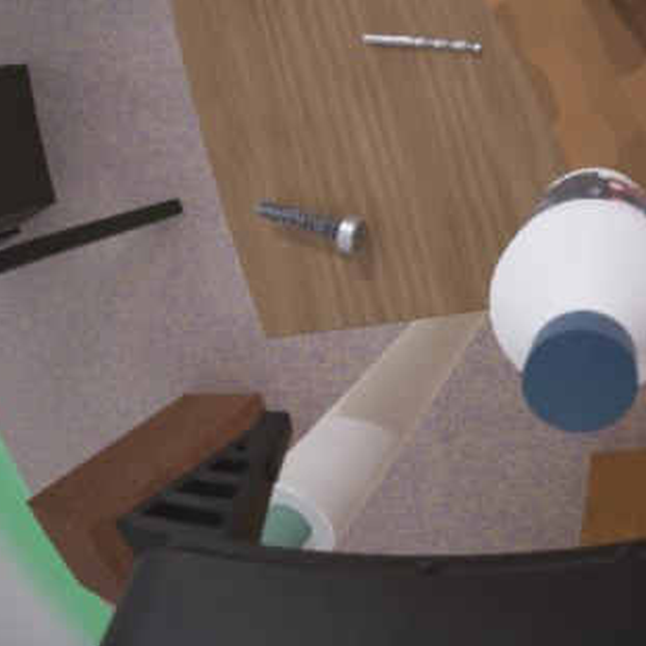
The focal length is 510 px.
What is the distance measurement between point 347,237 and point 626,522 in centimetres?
96.9

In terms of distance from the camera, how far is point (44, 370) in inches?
100.50

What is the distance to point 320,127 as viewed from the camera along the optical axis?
0.30 metres

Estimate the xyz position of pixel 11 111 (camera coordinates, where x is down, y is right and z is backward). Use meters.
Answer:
(-0.797, -1.320, -1.709)

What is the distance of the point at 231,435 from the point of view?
4.964 ft

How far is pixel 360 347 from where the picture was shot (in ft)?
4.50

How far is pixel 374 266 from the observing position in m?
0.32

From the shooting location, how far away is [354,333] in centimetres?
136.3

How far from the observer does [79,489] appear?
130.0 cm

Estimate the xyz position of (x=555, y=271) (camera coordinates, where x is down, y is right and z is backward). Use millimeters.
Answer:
(-14, 67, -135)

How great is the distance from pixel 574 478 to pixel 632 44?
1257mm

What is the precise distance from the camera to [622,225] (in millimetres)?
133

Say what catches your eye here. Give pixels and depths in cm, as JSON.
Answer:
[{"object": "bottle", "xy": [588, 275], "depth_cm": 12.8}, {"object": "bolt", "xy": [345, 231], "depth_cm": 29.9}]
